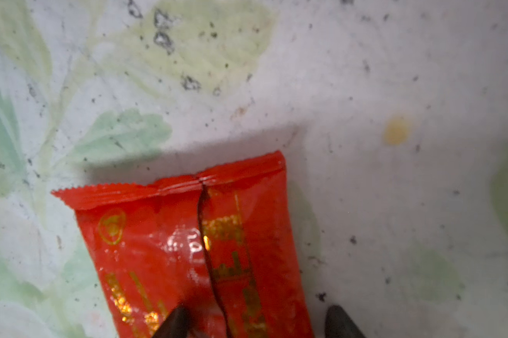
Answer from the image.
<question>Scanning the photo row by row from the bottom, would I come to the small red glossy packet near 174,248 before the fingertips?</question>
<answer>No.</answer>
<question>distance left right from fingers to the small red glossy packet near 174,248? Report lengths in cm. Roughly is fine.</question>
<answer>3 cm left.</answer>
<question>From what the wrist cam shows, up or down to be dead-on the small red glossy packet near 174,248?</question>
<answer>Up.</answer>
